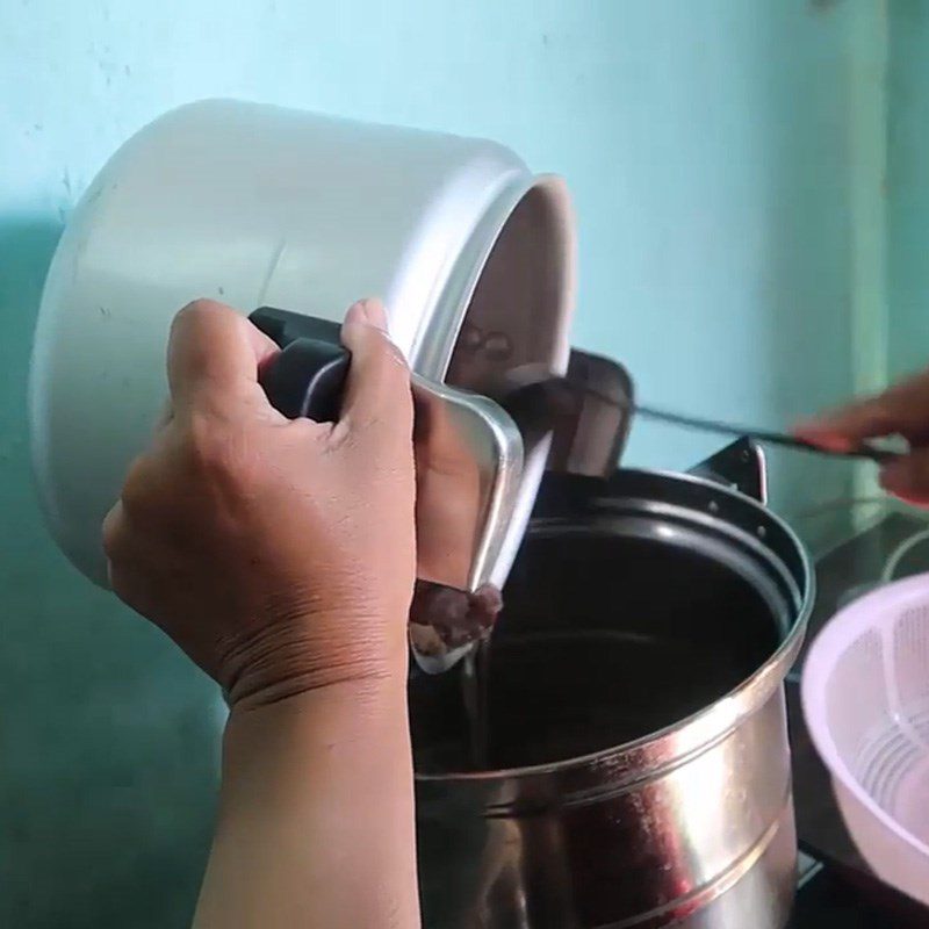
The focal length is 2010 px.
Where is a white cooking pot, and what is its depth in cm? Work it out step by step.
Pixel: (295, 259)
Edges: (35, 343), (564, 203)
Apparent size = sqrt((564 - 35)^2 + (343 - 203)^2) = 547 px
True size: about 17.5 cm
Depth = focal length * true size / apparent size = 2010 * 17.5 / 547 = 64.3 cm
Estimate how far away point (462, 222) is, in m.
0.627
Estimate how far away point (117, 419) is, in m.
0.639
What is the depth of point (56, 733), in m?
0.758
